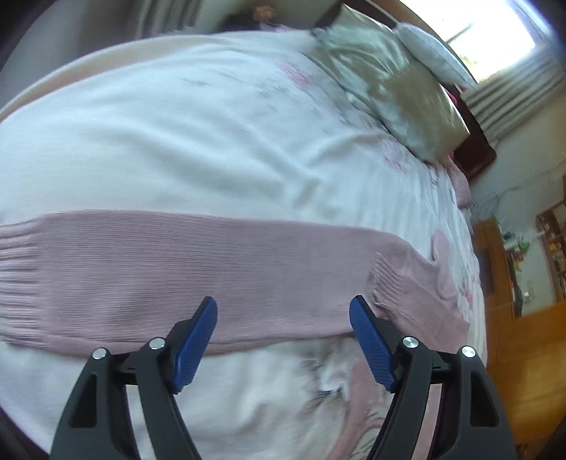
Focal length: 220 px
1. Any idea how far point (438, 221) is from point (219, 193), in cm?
A straight line from point (438, 221) to point (219, 193) would be 61.0 cm long.
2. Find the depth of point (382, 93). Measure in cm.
Seen from the camera, point (382, 93) lies at a depth of 58.1 cm.
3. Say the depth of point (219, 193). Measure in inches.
Point (219, 193) has a depth from the camera of 8.2 in.
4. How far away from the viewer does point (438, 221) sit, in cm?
The distance from the camera to point (438, 221) is 53.0 cm.
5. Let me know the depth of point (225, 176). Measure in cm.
Looking through the camera, point (225, 176) is about 21.6 cm away.
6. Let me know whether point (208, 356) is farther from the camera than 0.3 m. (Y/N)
N
